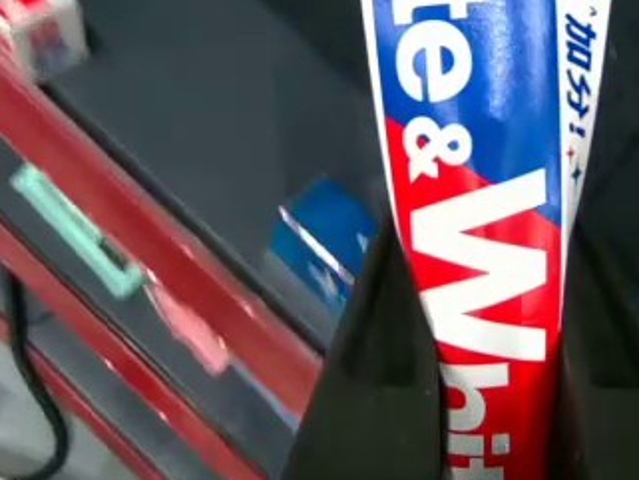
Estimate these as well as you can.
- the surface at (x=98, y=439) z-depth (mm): 1117
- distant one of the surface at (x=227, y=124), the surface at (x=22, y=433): surface at (x=22, y=433)
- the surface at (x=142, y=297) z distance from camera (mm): 736
